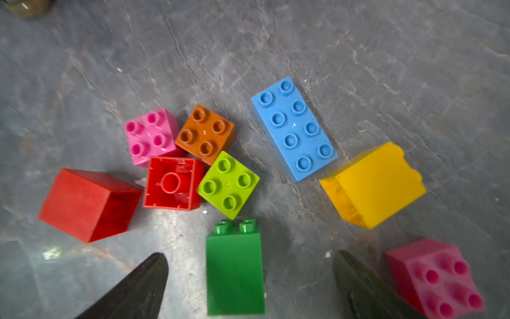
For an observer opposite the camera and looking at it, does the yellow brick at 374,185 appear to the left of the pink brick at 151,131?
yes

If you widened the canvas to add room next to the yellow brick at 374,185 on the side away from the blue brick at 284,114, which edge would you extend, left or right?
right

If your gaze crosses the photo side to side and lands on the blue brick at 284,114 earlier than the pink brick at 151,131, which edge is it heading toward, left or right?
left

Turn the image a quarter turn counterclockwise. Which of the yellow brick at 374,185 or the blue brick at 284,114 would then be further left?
the blue brick

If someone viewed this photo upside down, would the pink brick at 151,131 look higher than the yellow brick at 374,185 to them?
no

